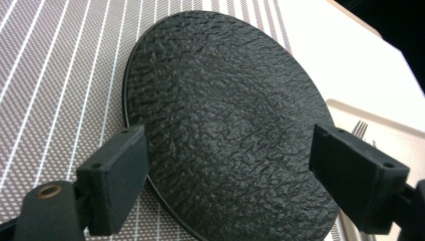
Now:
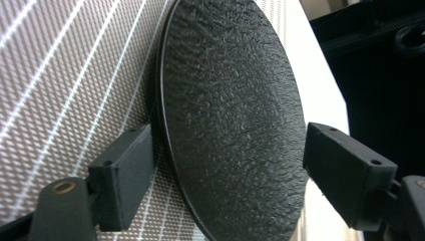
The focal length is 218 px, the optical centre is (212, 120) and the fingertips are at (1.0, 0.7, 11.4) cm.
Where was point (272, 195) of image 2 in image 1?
[299, 188]
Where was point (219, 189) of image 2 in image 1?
[223, 200]
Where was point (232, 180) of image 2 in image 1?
[240, 186]
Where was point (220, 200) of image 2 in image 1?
[226, 210]
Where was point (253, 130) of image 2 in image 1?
[258, 130]
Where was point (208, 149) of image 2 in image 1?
[203, 167]
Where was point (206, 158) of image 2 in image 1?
[203, 175]
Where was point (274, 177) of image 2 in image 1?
[298, 169]
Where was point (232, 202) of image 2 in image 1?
[243, 208]
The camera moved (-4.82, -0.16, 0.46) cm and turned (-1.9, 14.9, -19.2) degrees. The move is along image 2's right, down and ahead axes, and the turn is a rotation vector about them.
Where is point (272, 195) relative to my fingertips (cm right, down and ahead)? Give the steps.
Same point in image 1: (299, 188)
Lens distortion: small
With the camera's turn undone = (299, 188) rotated by (1.9, -14.9, 19.2) degrees = (215, 191)
Shift in x = 215 - 272 = -57 px
Pixels from centre = 215 - 212 = 3 px
Depth = (focal length * move right - pixels from centre * move ahead) / shift = (218 * (-4.82) - 3 * 0.46) / (-57) = (-1050.76 - 1.38) / (-57) = -1052.14 / (-57) = 18.5 cm
Right of the camera = (x - centre x) * depth / focal length = (272 - 212) * 18.5 / 218 = 5.1 cm
Down from the camera = (y - centre y) * depth / focal length = (195 - 120) * 18.5 / 218 = 6.4 cm
Offset = (right, down, depth) - fingertips = (5.1, 6.4, 18.5) - (1.0, 0.7, 11.4) = (4.1, 5.7, 7.1) cm
Would the fingertips close on that exact spot? no
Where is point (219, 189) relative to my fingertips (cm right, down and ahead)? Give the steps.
Same point in image 1: (223, 200)
Lens distortion: small
With the camera's turn undone = (223, 200) rotated by (1.9, -14.9, 19.2) degrees = (140, 184)
Shift in x = 140 - 219 = -79 px
Pixels from centre = 140 - 212 = -72 px
Depth = (focal length * move right - pixels from centre * move ahead) / shift = (218 * (-4.82) - (-72) * 0.46) / (-79) = (-1050.76 - (-33.12)) / (-79) = -1017.64 / (-79) = 12.9 cm
Right of the camera = (x - centre x) * depth / focal length = (219 - 212) * 12.9 / 218 = 0.4 cm
Down from the camera = (y - centre y) * depth / focal length = (189 - 120) * 12.9 / 218 = 4.1 cm
Offset = (right, down, depth) - fingertips = (0.4, 4.1, 12.9) - (1.0, 0.7, 11.4) = (-0.6, 3.4, 1.5) cm
Would the fingertips close on that exact spot? no
